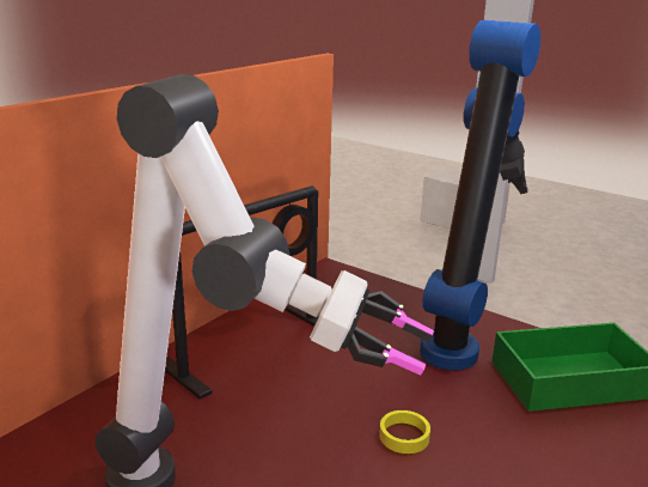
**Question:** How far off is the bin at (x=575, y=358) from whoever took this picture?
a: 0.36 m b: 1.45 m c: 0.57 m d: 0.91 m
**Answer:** b: 1.45 m

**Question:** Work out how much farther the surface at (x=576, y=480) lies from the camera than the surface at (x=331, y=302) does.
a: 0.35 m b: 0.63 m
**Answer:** a: 0.35 m

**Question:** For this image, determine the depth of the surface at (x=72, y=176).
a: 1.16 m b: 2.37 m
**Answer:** a: 1.16 m

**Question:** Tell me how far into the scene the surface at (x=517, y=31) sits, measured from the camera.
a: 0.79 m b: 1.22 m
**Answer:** b: 1.22 m

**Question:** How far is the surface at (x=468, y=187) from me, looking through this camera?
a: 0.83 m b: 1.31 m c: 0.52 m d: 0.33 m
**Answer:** b: 1.31 m

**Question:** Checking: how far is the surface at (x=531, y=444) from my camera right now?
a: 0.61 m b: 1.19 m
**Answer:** b: 1.19 m

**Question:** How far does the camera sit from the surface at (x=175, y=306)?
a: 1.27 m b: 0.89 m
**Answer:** a: 1.27 m

